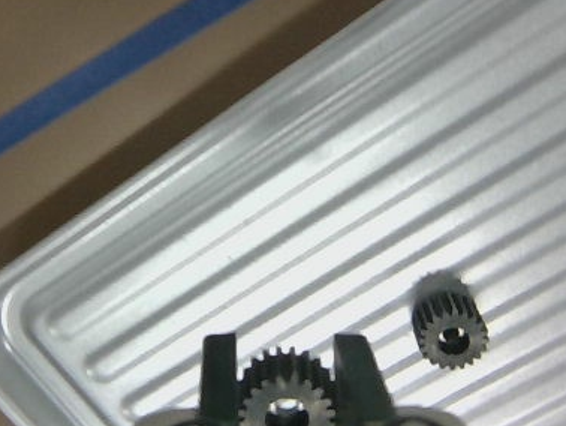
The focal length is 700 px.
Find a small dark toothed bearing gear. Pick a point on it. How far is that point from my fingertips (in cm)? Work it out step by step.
Where the fingertips would meet: pixel (284, 378), depth: about 16.0 cm
Small dark toothed bearing gear: pixel (285, 386), depth: about 13.5 cm
Ahead = object depth - fingertip depth = 13.5 - 16.0 = -2.5 cm
Right of the fingertips: about -0.2 cm
Down from the fingertips: about -0.7 cm
Distance = sqrt(ahead^2 + right^2 + down^2) = sqrt((-2.5)^2 + (-0.2)^2 + (-0.7)^2) = 2.6 cm
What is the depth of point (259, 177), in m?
0.216
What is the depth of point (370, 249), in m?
0.220
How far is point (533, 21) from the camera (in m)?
0.197
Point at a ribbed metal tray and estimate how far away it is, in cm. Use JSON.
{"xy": [502, 128], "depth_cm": 20.6}
